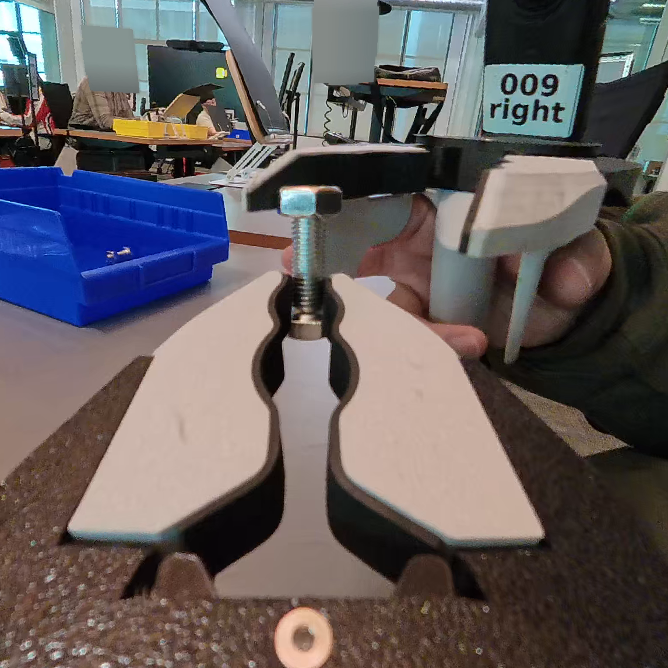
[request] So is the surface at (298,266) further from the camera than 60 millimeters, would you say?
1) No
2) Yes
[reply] 2
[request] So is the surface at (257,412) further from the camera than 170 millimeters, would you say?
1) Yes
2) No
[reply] 2
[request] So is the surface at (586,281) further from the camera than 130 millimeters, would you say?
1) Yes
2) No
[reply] 1
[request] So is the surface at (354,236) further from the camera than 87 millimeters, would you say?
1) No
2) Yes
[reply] 2
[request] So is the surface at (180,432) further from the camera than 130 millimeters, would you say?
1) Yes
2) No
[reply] 2
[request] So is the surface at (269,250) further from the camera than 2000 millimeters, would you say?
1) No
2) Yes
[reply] 1
